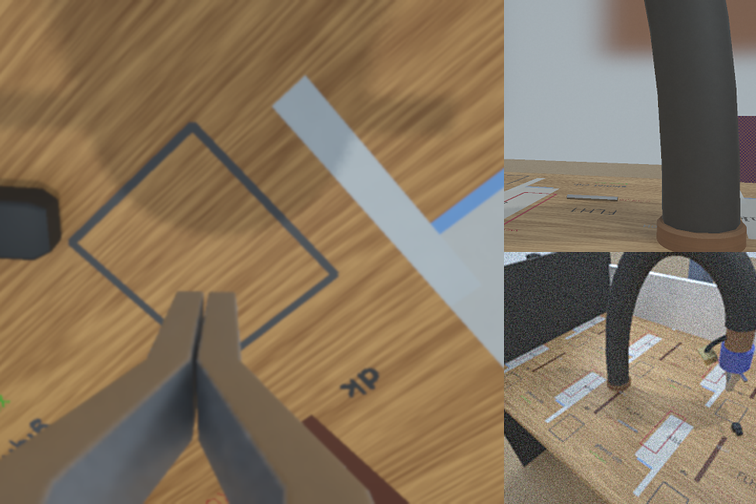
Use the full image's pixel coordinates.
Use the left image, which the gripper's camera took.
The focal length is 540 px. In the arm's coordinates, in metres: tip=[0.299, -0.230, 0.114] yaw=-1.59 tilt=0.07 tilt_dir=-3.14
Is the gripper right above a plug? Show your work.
Plug: pixel (3, 223)
Spot straight below the gripper: (223, 208)
Offset right in the picture ≈ -0.078 m
Offset up in the picture ≈ 0.000 m
Picture right, in the arm's axes = (cos(yaw), sin(yaw)) = (cos(-1.59), sin(-1.59)) = (-0.019, -1.000)
Picture up, in the arm's axes = (-sin(yaw), cos(yaw)) = (1.000, -0.019)
Move = offset right · picture right + offset up · picture up = -0.078 · (-0.019, -1.000) + 0.000 · (1.000, -0.019) = (0.001, 0.078) m
New position = tip + move = (0.299, -0.230) + (0.001, 0.078) = (0.300, -0.152) m
Length of the move = √(0.001² + 0.078²) = 0.078 m
Lined up (within 0.02 m)? 0.078 ≥ 0.02, so no
